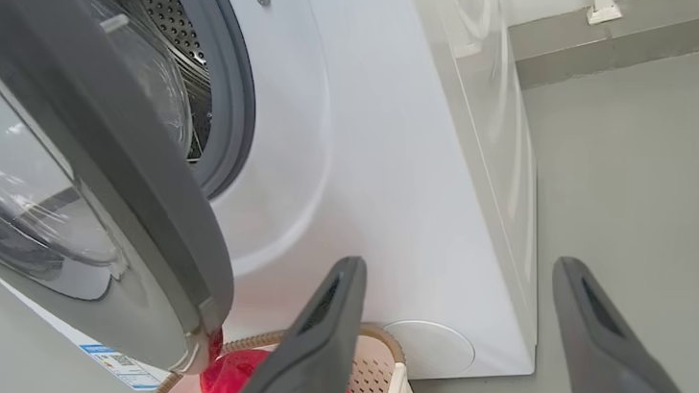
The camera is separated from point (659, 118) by eighty-one centimetres.
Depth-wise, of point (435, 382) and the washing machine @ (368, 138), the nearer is the washing machine @ (368, 138).
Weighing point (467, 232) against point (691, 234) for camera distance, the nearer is point (467, 232).
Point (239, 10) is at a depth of thirty-six centimetres.
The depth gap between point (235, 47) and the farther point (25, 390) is sixty centimetres.
